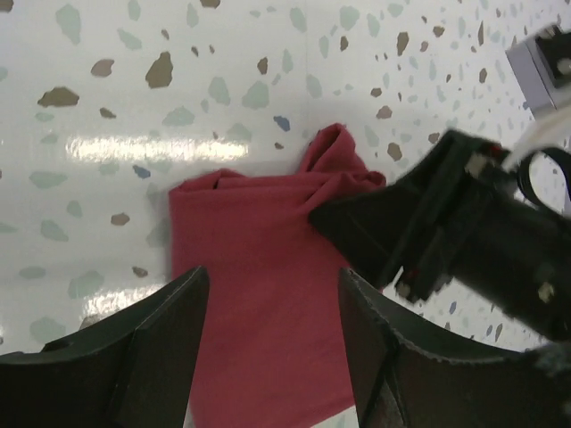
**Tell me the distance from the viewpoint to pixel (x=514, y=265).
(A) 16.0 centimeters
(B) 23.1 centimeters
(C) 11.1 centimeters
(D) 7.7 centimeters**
(A)

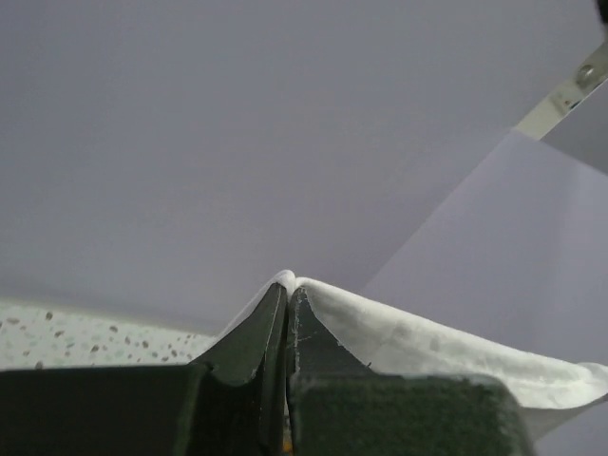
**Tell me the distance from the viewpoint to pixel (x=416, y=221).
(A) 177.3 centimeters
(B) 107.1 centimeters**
(B)

